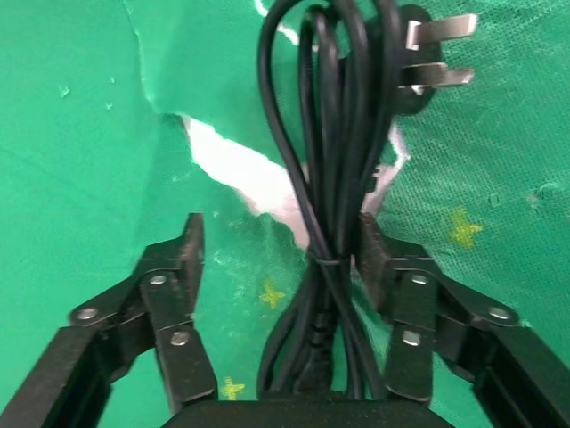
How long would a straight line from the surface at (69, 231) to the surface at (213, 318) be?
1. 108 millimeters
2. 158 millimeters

1

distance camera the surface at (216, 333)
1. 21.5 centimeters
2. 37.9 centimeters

1

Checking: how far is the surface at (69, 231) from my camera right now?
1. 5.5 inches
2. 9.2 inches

2

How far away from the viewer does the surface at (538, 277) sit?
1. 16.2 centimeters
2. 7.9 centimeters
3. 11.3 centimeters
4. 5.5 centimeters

1

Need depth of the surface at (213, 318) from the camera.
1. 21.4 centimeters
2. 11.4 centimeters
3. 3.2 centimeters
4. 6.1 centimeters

1

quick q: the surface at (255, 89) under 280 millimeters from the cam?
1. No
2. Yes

2

